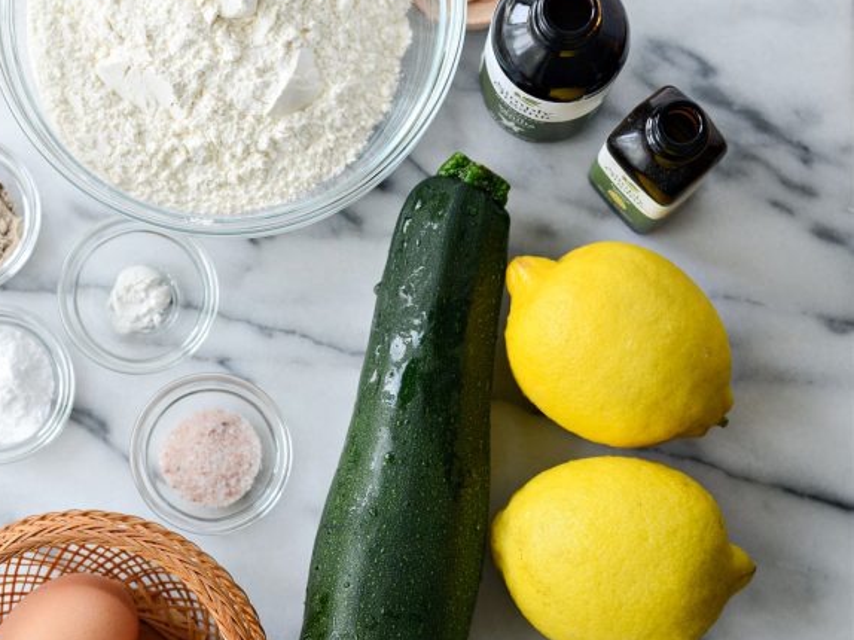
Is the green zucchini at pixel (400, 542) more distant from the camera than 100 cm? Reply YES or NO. NO
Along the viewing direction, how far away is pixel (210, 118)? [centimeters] Around 60.3 cm
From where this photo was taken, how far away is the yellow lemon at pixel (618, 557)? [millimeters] Around 586 mm
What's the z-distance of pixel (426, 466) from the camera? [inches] Around 24.0 in
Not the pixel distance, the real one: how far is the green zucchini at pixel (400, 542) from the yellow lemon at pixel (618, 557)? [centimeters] Around 7.7 cm
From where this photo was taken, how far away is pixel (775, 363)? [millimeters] Around 663 mm
